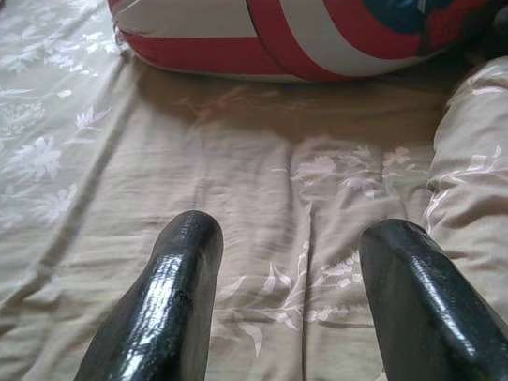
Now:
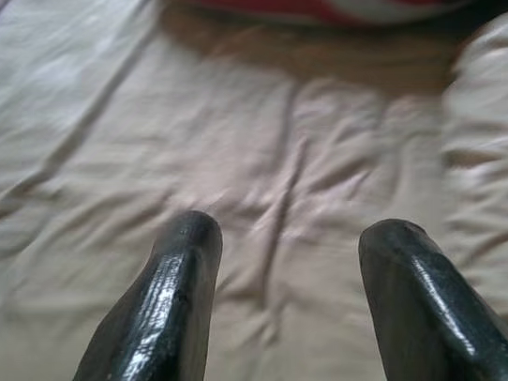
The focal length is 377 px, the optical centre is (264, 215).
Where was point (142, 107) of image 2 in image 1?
[135, 188]
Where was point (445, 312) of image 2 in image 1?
on the gripper
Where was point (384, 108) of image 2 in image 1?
[381, 164]
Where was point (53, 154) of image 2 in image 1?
[45, 254]
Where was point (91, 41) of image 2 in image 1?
[68, 118]
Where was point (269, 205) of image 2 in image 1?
[289, 286]
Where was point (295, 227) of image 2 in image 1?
[321, 308]
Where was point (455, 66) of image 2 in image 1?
[443, 116]
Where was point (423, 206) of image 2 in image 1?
hidden
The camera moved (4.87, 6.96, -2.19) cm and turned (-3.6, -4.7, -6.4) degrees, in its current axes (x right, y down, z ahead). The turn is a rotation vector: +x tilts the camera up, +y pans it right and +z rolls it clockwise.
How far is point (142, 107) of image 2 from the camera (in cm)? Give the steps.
Match in image 1: (135, 188)
Lens distortion: small
Corrected for the turn = (135, 188) rotated by (3.6, 4.7, 6.4) degrees = (173, 153)
Shift in y = 153 - 107 = 46 px
Pixels from centre = 153 - 215 = -62 px
Depth = (focal length * move down - pixels from centre * move ahead) / shift = (377 * 6.96 - (-62) * (-2.19)) / 46 = (2623.92 - 135.78) / 46 = 2488.14 / 46 = 54.1 cm
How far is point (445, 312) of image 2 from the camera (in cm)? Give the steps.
Match in image 1: it moves with the camera, so can't triangulate
Depth by eye ≈ 6.3 cm
